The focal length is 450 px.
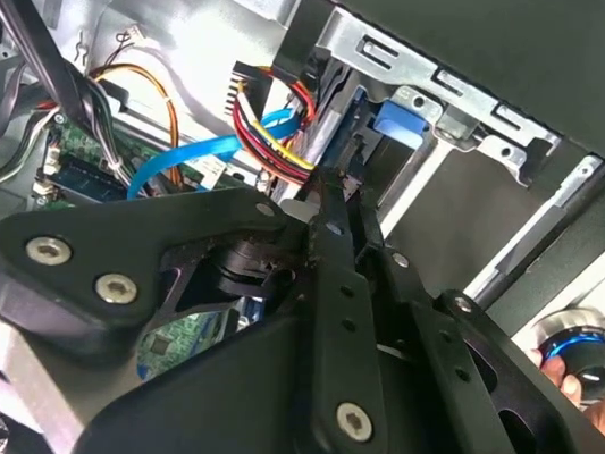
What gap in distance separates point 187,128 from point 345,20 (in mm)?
216

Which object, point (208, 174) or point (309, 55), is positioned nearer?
point (309, 55)

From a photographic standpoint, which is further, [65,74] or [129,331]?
[65,74]

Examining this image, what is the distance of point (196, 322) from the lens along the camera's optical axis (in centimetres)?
40.2

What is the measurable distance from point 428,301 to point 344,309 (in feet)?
0.125

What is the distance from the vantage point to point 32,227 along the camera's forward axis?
0.072 metres

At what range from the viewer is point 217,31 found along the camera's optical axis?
0.941 ft

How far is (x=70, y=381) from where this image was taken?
2.51 inches

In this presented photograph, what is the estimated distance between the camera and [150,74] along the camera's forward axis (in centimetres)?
28.6

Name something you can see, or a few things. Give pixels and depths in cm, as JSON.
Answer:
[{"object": "blue carrier", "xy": [403, 124], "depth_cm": 14.7}, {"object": "blue-black knob", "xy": [577, 349], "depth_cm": 37.2}]

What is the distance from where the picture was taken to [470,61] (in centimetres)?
12.5

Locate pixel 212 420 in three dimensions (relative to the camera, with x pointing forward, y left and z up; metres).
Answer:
(0.062, 0.012, -0.027)

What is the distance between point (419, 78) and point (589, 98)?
0.050 meters

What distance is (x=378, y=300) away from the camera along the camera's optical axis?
118mm

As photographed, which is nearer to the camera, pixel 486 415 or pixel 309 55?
pixel 486 415

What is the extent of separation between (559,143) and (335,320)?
10.7 centimetres

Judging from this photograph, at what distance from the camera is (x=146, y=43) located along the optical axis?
291mm

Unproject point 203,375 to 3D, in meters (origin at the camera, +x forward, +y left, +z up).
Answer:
(0.067, 0.015, -0.022)
